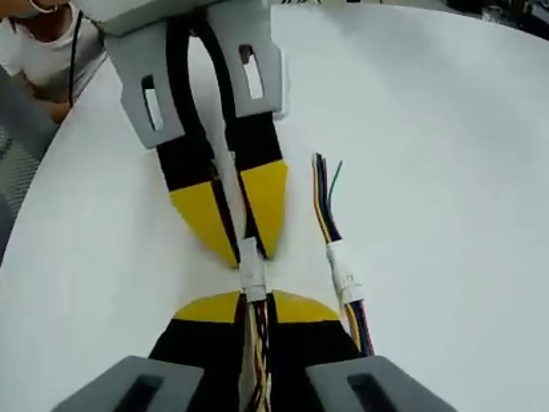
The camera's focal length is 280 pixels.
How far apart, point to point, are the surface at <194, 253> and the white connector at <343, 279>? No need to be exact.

81 millimetres

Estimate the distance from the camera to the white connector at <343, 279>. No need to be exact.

132 millimetres

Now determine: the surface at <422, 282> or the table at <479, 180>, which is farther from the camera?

the table at <479, 180>

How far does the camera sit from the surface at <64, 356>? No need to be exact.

109 millimetres

